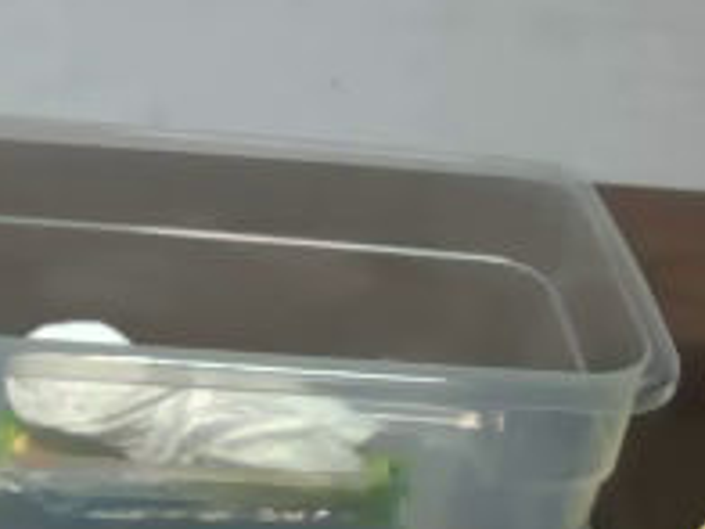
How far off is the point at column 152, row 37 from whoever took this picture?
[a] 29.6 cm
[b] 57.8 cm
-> [b]
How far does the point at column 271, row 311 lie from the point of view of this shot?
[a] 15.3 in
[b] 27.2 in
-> [a]
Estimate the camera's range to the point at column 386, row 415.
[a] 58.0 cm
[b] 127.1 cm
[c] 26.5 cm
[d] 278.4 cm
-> [c]
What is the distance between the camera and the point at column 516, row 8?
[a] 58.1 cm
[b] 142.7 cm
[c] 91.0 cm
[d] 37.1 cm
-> [a]
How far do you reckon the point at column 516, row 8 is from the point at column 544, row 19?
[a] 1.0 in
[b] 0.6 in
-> [b]
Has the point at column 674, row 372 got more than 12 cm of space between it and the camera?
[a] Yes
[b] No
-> [a]
